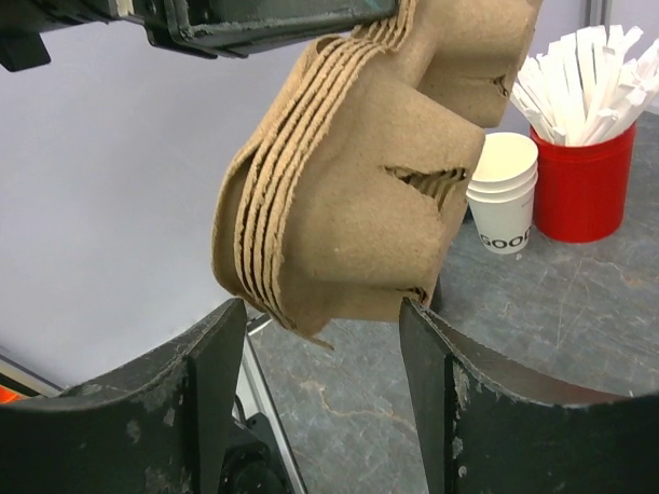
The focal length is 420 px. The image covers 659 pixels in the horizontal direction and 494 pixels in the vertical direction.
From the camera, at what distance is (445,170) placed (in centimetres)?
13.9

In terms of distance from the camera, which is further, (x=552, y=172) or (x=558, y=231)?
(x=558, y=231)

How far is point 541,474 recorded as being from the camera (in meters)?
0.06

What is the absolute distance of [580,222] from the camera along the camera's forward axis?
51.4 centimetres

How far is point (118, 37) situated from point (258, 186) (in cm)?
42.7

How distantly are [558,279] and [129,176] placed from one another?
544 millimetres

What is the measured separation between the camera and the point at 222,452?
0.379ft

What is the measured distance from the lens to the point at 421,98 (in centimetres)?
14.4

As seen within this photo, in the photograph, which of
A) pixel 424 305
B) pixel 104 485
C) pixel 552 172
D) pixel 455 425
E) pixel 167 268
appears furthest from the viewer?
pixel 167 268

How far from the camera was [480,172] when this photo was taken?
19.23 inches

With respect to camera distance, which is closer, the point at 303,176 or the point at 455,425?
the point at 455,425

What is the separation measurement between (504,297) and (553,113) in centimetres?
22.4

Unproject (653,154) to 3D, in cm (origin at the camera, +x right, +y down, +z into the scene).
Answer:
(45.5, -13.0, 58.9)

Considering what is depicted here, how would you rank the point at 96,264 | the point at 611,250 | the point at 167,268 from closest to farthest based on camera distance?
the point at 611,250
the point at 96,264
the point at 167,268

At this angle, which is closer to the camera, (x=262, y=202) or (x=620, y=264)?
(x=262, y=202)

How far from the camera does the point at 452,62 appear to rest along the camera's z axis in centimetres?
17.6

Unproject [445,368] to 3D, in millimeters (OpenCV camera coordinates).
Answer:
(26, 27, 92)

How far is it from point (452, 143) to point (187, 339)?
10.1 cm

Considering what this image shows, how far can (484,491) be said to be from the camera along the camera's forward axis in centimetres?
7.3

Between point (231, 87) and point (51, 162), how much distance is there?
224 millimetres

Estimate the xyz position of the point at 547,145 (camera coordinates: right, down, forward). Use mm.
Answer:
(240, -112, 463)

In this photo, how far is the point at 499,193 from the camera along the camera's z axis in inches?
18.76
